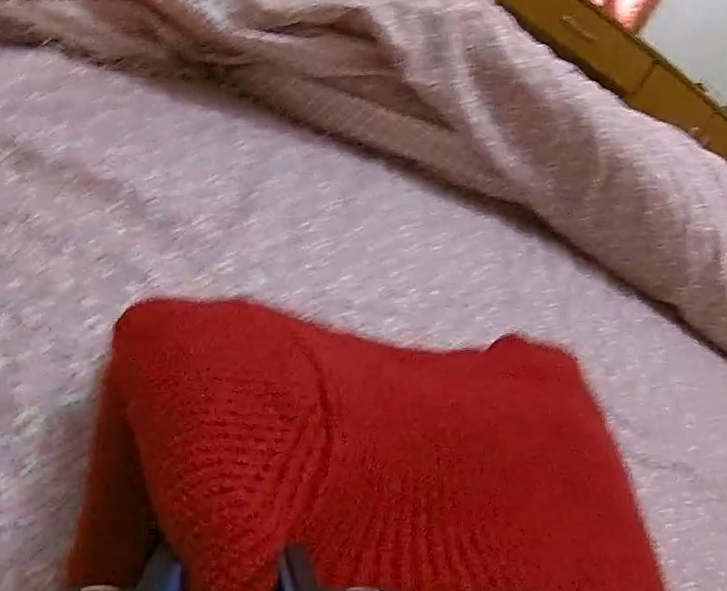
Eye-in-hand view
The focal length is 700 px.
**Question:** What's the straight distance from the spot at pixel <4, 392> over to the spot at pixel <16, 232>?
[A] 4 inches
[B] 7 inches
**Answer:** [A] 4 inches

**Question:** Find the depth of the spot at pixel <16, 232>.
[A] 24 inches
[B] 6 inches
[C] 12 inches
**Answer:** [C] 12 inches

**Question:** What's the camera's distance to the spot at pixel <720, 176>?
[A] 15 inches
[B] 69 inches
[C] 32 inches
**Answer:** [C] 32 inches

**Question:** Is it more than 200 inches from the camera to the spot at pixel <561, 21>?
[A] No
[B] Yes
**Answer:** [A] No

